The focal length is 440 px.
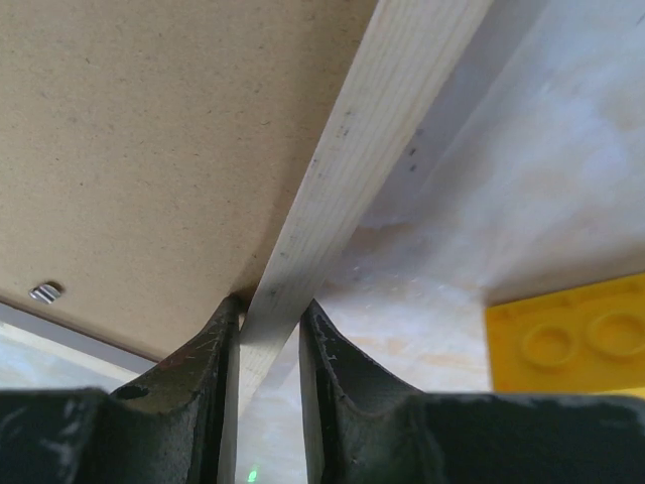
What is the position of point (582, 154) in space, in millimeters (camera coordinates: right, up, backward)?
(57, 19, -101)

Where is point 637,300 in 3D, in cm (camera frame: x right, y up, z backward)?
(7.9, -1.5, -11.6)

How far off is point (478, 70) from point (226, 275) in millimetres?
96

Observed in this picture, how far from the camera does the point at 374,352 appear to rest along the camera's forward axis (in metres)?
0.17

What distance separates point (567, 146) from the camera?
100 millimetres

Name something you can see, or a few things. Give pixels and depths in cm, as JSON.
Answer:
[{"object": "yellow studded plastic block", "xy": [604, 328], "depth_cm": 11.6}]

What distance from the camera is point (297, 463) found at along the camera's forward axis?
272 mm

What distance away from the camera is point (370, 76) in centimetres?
8.6

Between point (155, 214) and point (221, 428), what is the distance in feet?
0.23

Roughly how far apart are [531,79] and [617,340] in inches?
2.66

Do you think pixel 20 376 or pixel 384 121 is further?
pixel 20 376

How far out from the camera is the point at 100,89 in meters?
0.10

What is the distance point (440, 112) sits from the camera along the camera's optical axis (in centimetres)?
9.9

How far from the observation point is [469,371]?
167mm

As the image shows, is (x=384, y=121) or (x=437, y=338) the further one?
(x=437, y=338)

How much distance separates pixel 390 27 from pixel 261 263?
8.1 centimetres

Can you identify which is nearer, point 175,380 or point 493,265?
point 175,380

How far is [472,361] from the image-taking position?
162 millimetres
